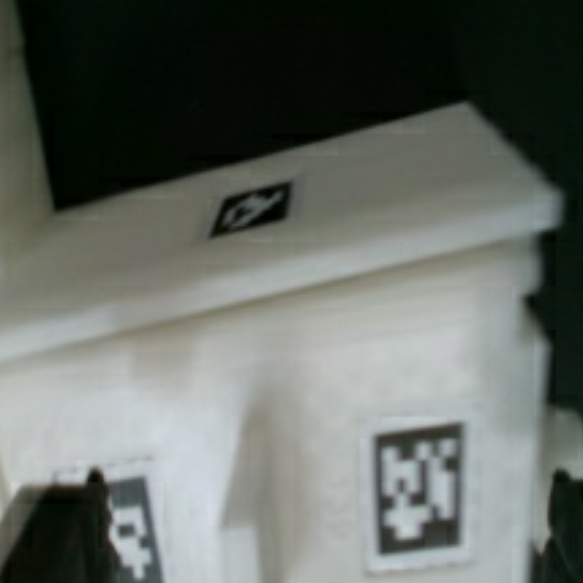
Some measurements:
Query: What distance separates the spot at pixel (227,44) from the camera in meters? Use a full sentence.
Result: Relative to the camera, the spot at pixel (227,44) sits at a depth of 0.134 m.
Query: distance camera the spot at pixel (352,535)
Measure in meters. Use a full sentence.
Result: The spot at pixel (352,535) lies at roughly 0.103 m from the camera.
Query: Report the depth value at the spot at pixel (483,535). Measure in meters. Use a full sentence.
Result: The camera sees the spot at pixel (483,535) at a depth of 0.101 m.
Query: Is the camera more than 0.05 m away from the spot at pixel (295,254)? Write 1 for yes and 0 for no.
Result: 1
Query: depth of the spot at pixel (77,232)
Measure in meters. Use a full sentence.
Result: The depth of the spot at pixel (77,232) is 0.130 m.
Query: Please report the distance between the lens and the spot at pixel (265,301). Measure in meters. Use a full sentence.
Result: The camera sees the spot at pixel (265,301) at a depth of 0.091 m.
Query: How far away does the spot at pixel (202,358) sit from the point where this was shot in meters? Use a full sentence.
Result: By my estimate, the spot at pixel (202,358) is 0.094 m from the camera.
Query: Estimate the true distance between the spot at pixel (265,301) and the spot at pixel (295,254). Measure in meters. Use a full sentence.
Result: The segment joining the spot at pixel (265,301) and the spot at pixel (295,254) has a length of 0.009 m.
